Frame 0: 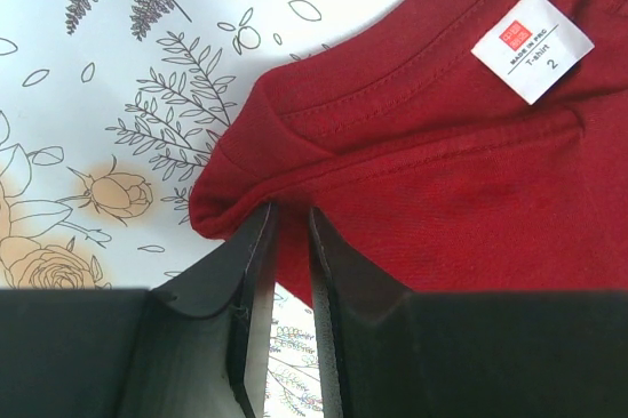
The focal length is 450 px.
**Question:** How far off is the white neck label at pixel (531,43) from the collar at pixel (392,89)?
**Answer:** The actual distance between the collar at pixel (392,89) and the white neck label at pixel (531,43) is close to 45 millimetres.

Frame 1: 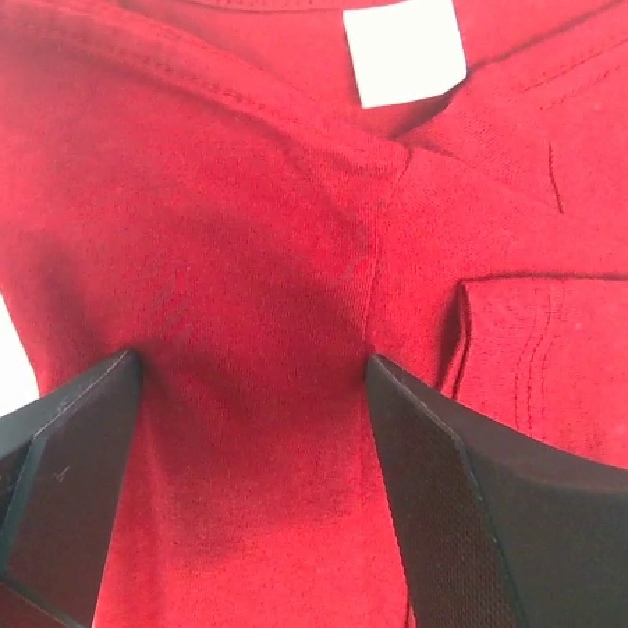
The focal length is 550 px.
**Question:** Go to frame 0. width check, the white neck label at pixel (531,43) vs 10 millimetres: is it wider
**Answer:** yes

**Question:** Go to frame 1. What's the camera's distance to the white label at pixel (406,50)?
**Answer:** From the lens, the white label at pixel (406,50) is about 136 millimetres away.

